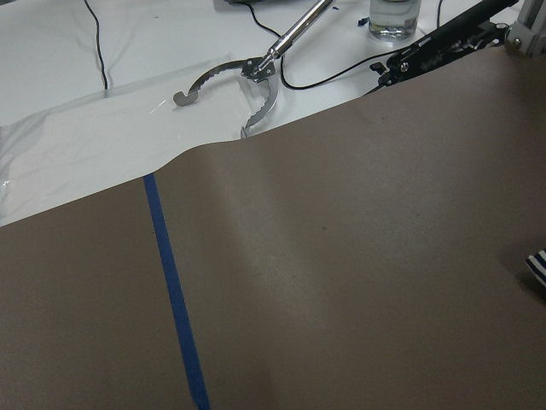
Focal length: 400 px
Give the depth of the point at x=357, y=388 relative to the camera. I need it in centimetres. Approximately 24.1 centimetres.
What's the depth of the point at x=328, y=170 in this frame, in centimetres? Approximately 33.4 centimetres.
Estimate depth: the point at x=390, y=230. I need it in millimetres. Approximately 296 millimetres.
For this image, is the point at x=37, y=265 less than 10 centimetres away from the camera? No.
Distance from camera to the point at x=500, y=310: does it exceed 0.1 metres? Yes.
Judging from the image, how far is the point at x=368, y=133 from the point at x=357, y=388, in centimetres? Approximately 20.9 centimetres.
